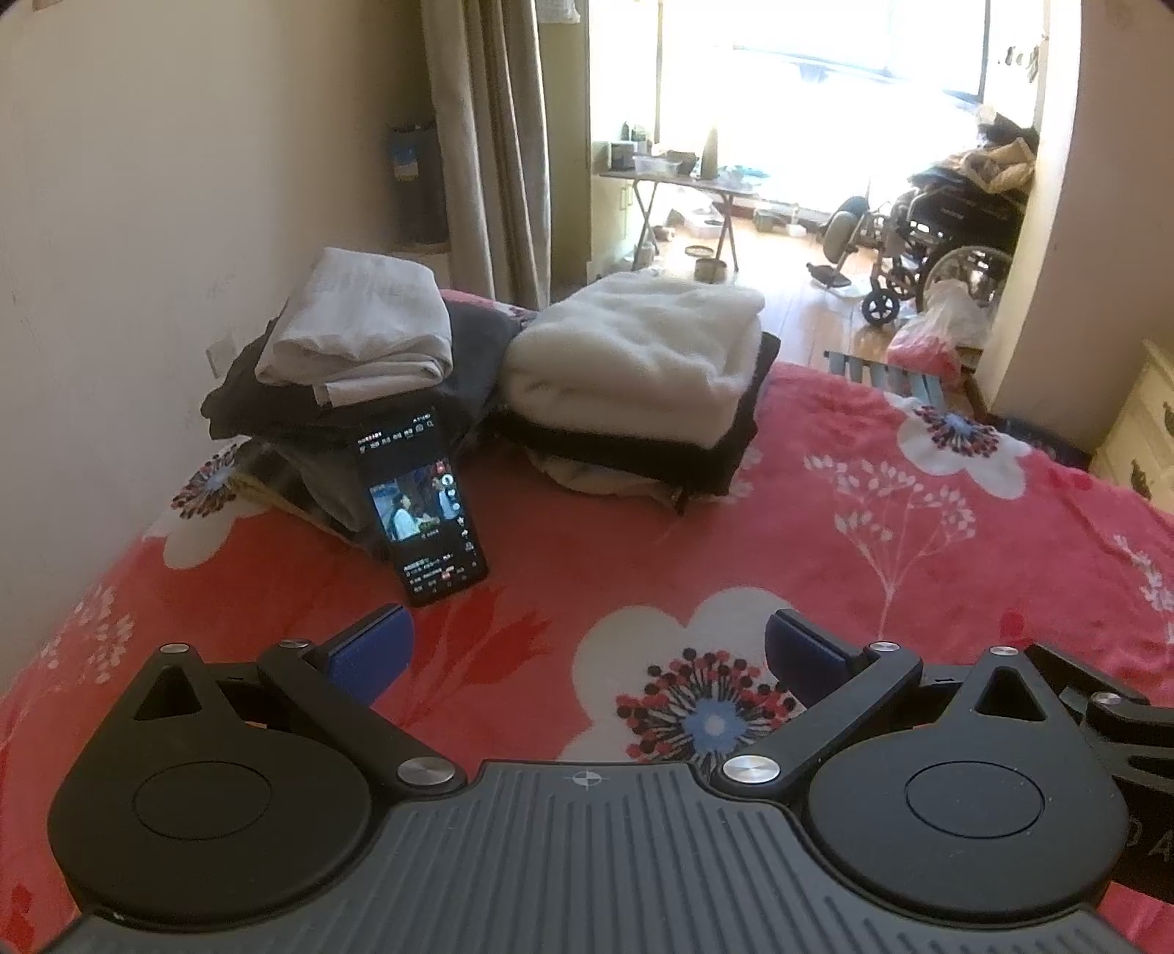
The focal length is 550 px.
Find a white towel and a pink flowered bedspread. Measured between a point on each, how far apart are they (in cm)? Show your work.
White towel: at (637, 356), depth ≈ 45.8 cm
Pink flowered bedspread: at (907, 525), depth ≈ 50.0 cm
Gap in the image plane ≈ 32.3 cm
Depth gap = 50.0 - 45.8 = 4.2 cm
Distance = √(gap in the image plane² + depth gap²) = √(32.3² + 4.2²) = 32.6 cm
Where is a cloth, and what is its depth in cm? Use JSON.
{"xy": [483, 48], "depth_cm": 118.1}
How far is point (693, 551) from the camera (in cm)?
48.2
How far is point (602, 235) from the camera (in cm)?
200.8
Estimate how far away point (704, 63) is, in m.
2.318
